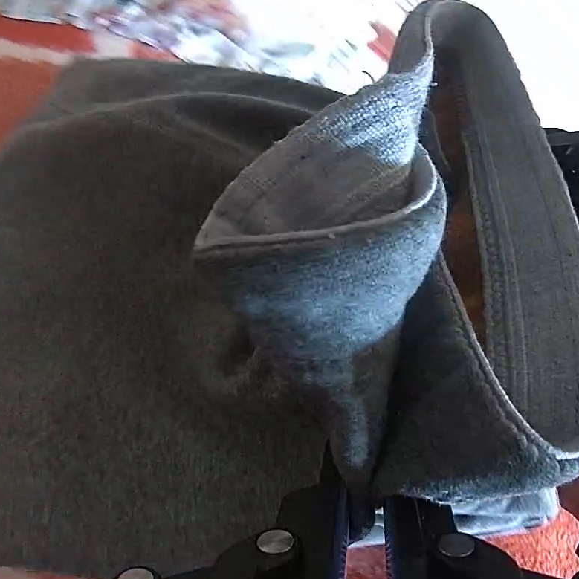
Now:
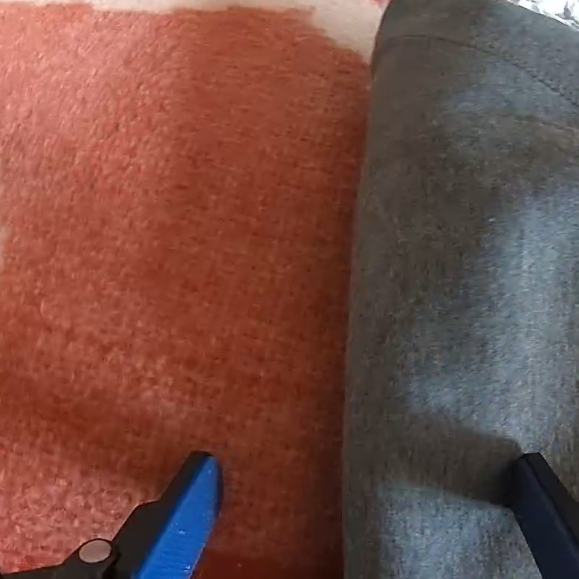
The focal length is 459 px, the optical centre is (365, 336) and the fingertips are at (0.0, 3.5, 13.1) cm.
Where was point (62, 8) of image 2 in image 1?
out of view
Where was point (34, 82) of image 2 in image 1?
out of view
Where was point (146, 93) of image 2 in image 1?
out of view
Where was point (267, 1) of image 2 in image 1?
[66, 59]
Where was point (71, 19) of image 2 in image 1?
out of view
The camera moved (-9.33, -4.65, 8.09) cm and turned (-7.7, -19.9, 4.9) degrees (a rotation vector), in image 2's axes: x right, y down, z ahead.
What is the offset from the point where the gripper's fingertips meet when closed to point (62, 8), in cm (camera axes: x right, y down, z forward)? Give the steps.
Same point in image 1: out of view, so can't triangulate
Depth ≈ 15.0 cm
Right of the camera ≈ -15.5 cm
Down from the camera ≈ -16.8 cm
Offset = (right, down, depth) − fingertips = (-15.5, -16.8, 15.0) − (0.0, 3.5, 13.1) = (-15.5, -20.3, 1.9) cm
Between the fingers? no
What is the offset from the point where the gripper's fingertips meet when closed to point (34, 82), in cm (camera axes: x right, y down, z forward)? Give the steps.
Same point in image 1: out of view, so can't triangulate
Depth ≈ 13.7 cm
Right of the camera ≈ -14.4 cm
Down from the camera ≈ -11.0 cm
Offset = (right, down, depth) − fingertips = (-14.4, -11.0, 13.7) − (0.0, 3.5, 13.1) = (-14.4, -14.5, 0.6) cm
Between the fingers? no
